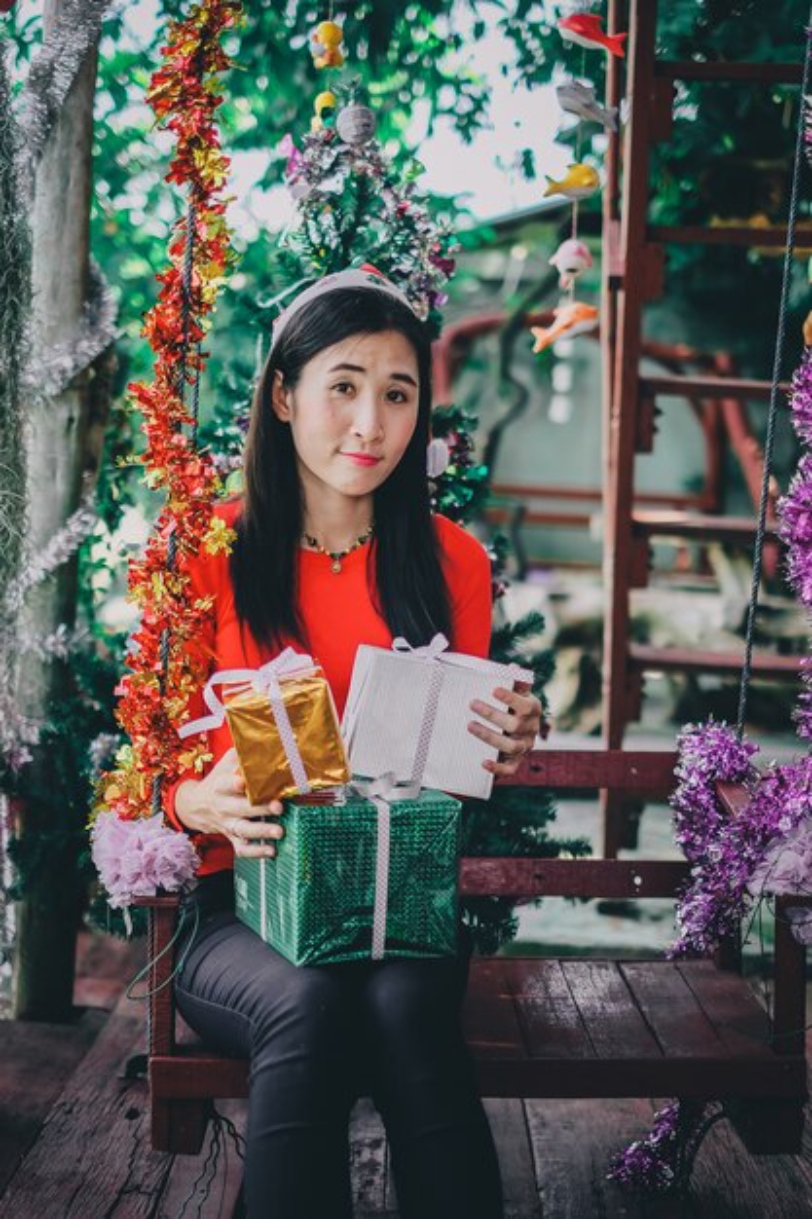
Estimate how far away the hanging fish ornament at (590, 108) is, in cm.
329.9
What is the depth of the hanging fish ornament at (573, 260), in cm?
360.7
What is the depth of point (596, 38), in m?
3.252
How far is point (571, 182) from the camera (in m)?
3.496
